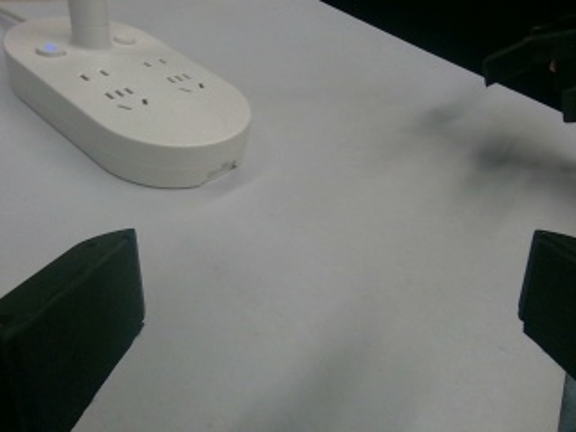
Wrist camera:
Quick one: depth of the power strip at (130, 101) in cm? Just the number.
22.7

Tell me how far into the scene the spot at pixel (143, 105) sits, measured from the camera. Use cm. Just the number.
22.7

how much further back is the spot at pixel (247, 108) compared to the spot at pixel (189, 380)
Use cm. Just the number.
10.1

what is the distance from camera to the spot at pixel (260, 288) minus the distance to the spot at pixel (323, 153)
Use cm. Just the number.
-10.2

